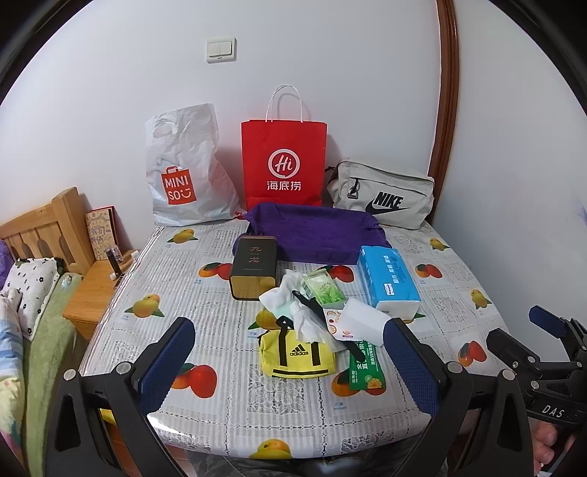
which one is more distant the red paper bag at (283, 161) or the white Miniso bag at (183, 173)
the red paper bag
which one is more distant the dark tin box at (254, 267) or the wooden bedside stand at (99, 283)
the wooden bedside stand
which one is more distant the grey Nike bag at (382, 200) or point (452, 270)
the grey Nike bag at (382, 200)
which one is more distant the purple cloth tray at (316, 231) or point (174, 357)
the purple cloth tray at (316, 231)
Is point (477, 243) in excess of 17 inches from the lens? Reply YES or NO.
YES
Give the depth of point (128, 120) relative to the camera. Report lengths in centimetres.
around 51.3 centimetres
